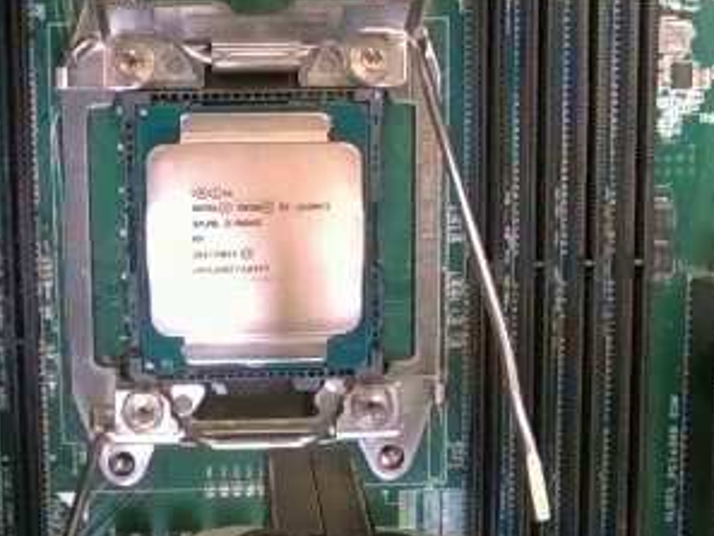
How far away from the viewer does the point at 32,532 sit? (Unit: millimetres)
194
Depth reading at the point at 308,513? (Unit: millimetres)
129
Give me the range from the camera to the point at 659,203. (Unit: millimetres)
204
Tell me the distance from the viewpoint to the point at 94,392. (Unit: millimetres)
190
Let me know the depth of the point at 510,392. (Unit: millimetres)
201
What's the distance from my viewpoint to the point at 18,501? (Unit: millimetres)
192
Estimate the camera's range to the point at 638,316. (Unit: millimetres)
204
